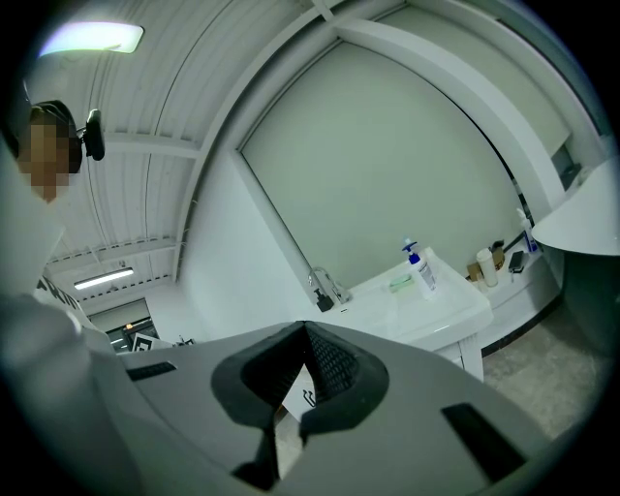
Point to a sink, then give the depth in centimeters.
417,301, 37 centimeters
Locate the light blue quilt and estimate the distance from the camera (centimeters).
I can't answer that: there isn't a light blue quilt in the photo.
Is pixel 428,158 nearer to the camera than pixel 380,138, or the other way round? Tell me briefly.
Pixel 428,158, it seems.
